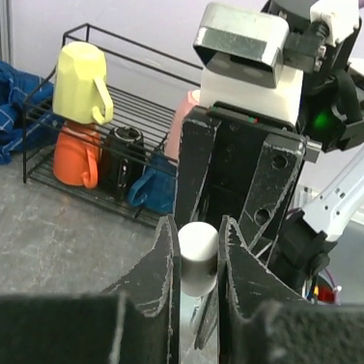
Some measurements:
<question>Which one is more in the foreground, the white brush cap seen at (x=199, y=252) or the rack seen at (x=28, y=154)?
[a] the rack
[b] the white brush cap</question>
<answer>[b] the white brush cap</answer>
<question>Between the surface at (x=36, y=273) and the surface at (x=313, y=97), what's the distance?
[a] 46.5 cm
[b] 91.4 cm</question>
<answer>[a] 46.5 cm</answer>
<question>How far away does the surface at (x=313, y=97) sit from the point where this was shot?
[a] 57.8 cm
[b] 109.1 cm
[c] 30.6 cm
[d] 16.2 cm</question>
<answer>[c] 30.6 cm</answer>
<question>Tell me the distance between the camera and the surface at (x=36, y=273).
[a] 57.1 cm
[b] 103.4 cm</question>
<answer>[a] 57.1 cm</answer>
<question>How far off is the rack seen at (x=28, y=154) from the white brush cap seen at (x=199, y=252)?
[a] 147.9 cm
[b] 16.3 cm
[c] 34.0 cm
[d] 70.9 cm</question>
<answer>[d] 70.9 cm</answer>
<question>Check which of the surface at (x=319, y=100) and the surface at (x=66, y=82) is farther from the camera.
[a] the surface at (x=66, y=82)
[b] the surface at (x=319, y=100)</question>
<answer>[a] the surface at (x=66, y=82)</answer>
<question>How much distance separates the camera from the surface at (x=50, y=39)?
[a] 12.6 cm
[b] 88.9 cm
[c] 24.2 cm
[d] 46.4 cm</question>
<answer>[b] 88.9 cm</answer>
<question>How far apart, point to point, are the surface at (x=206, y=143) and the surface at (x=50, y=39)?
[a] 44.0 cm
[b] 81.1 cm</question>
<answer>[b] 81.1 cm</answer>
